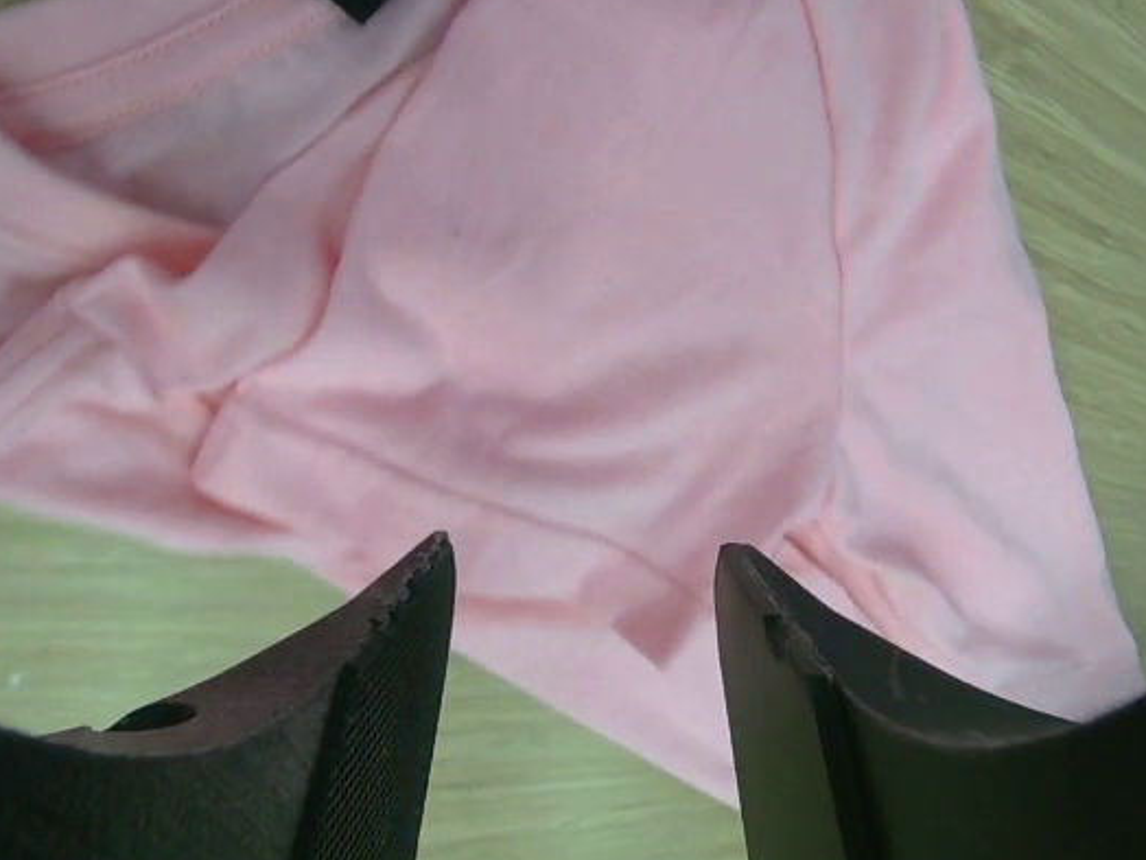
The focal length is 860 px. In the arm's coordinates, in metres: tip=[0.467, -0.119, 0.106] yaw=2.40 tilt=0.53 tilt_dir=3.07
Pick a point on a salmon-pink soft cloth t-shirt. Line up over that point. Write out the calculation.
Salmon-pink soft cloth t-shirt: at (604, 261)
Where the gripper would land: (448, 353)
Error right in the image ≈ 0.040 m
Error up in the image ≈ 0.022 m
Image right, in the arm's axes = (cos(yaw), sin(yaw)) = (cos(2.40), sin(2.40)) = (-0.737, 0.675)
Image up, in the arm's axes = (-sin(yaw), cos(yaw)) = (-0.675, -0.737)
Move = error right × image right + error up × image up = 0.040 × (-0.737, 0.675) + 0.022 × (-0.675, -0.737) = (-0.044, 0.011) m
Target = tip + move = (0.467, -0.119) + (-0.044, 0.011) = (0.423, -0.108) m
Length of the move = √((-0.044)² + 0.011²) = 0.045 m
Already lined up (within 0.02 m)? 0.045 ≥ 0.02, so no
